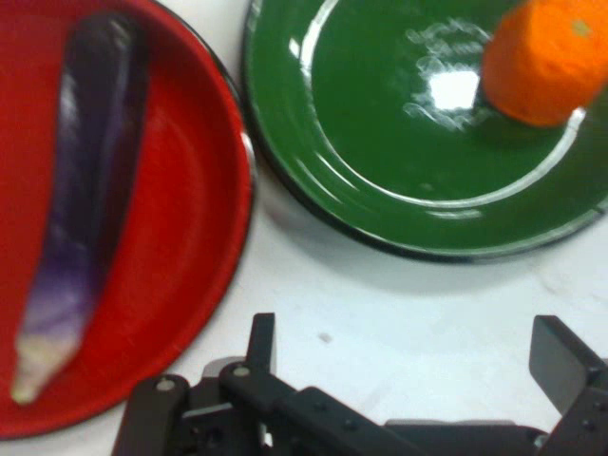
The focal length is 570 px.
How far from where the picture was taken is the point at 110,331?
0.984ft

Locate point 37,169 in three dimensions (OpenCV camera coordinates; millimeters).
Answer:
(-147, -32, 320)

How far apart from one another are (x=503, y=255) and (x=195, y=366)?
6.54 inches

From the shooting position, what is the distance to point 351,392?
296mm

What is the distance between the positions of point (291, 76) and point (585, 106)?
160 millimetres

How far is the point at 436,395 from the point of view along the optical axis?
0.968 ft

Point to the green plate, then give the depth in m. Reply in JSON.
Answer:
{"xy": [380, 190], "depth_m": 0.309}

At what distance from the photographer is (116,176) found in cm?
29.1

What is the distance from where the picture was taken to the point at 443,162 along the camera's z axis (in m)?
0.31

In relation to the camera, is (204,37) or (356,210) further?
(204,37)

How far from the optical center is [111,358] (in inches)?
11.56

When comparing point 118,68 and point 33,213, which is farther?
point 33,213

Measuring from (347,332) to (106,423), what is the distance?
0.13 m

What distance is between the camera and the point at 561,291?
0.991ft

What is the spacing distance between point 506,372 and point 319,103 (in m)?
0.17

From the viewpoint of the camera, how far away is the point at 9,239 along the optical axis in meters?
0.31

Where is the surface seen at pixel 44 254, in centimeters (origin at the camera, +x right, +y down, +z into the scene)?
(-12.8, 1.3, 28.5)
